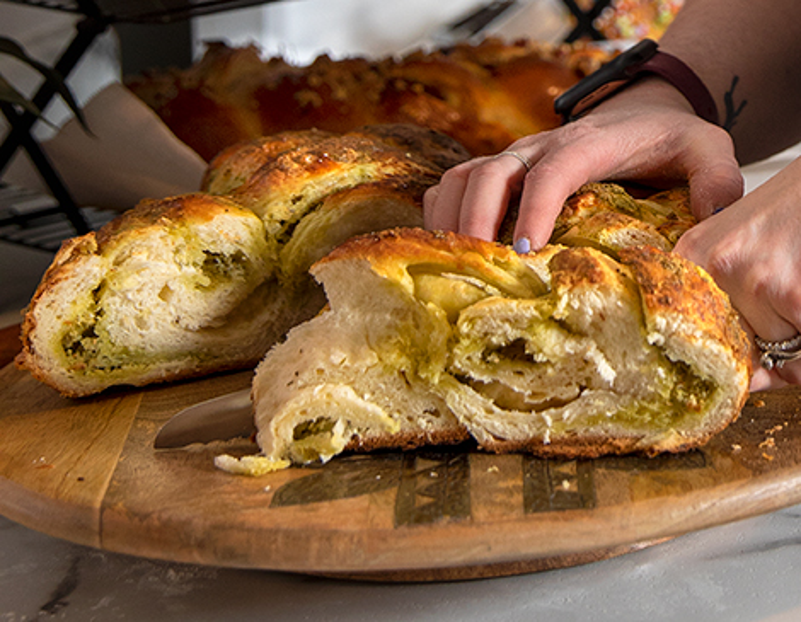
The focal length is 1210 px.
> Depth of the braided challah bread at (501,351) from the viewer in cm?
45.0 cm
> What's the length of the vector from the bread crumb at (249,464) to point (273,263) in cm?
15.5 cm
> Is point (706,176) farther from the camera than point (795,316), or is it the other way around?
point (706,176)
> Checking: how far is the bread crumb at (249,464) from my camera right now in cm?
44.3 cm
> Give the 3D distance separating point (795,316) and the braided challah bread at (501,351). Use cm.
10.9 cm
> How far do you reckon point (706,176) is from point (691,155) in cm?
2.0 cm
